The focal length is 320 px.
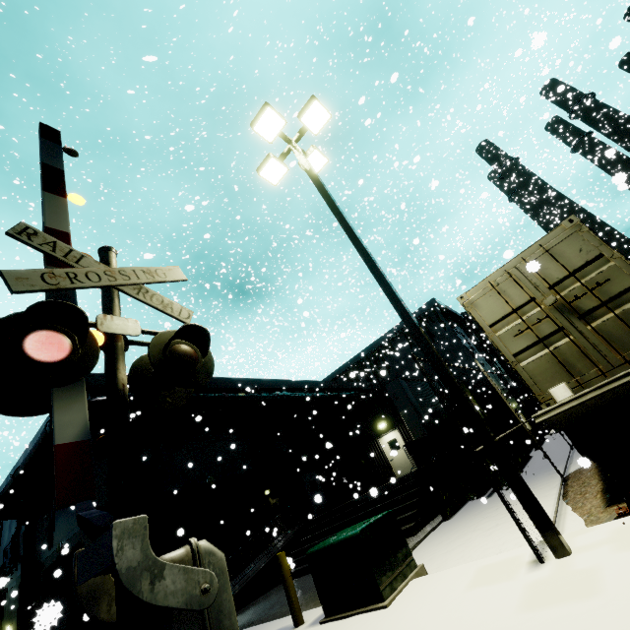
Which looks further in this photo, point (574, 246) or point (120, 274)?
point (574, 246)

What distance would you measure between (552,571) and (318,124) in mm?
9708

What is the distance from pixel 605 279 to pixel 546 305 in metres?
0.95

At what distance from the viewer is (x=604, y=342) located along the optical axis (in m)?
5.36

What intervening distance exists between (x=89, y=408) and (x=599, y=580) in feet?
53.4

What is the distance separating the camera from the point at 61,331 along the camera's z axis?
2.78 metres

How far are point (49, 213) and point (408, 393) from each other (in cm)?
1936

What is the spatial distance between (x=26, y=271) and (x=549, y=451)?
18682 millimetres

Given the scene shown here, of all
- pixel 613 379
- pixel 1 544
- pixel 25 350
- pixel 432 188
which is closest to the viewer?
pixel 25 350

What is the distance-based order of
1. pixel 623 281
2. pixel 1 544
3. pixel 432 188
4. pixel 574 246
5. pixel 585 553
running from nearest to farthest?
pixel 585 553 → pixel 623 281 → pixel 574 246 → pixel 432 188 → pixel 1 544

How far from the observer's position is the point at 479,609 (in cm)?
347

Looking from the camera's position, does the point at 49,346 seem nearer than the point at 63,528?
Yes

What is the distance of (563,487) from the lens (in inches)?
288

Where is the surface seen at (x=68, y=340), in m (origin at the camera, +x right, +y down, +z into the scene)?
(-2.17, 0.22, 2.77)

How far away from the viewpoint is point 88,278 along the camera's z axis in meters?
3.40

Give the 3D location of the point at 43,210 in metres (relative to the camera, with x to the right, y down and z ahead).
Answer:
(-3.19, -1.24, 3.71)

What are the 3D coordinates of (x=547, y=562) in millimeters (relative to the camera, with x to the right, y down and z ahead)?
(2800, 2978, 3789)

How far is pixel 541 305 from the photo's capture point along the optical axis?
6035 mm

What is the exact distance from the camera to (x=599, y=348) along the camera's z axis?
537 cm

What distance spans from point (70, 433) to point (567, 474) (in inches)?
434

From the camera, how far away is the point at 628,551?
10.6ft

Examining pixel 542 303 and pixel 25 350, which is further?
pixel 542 303

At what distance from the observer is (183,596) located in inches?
84.7
